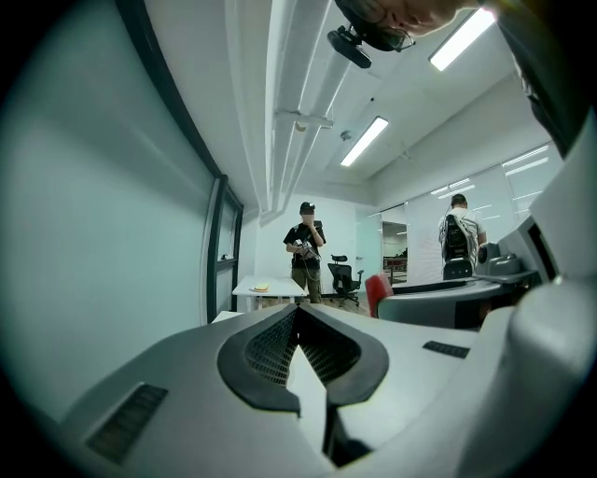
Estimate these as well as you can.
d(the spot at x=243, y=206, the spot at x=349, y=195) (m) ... 2.84
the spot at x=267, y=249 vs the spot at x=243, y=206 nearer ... spot at x=243, y=206
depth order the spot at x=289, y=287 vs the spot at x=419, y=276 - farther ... spot at x=419, y=276
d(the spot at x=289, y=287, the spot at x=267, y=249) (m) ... 1.93
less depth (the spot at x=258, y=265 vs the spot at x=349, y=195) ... spot at x=258, y=265
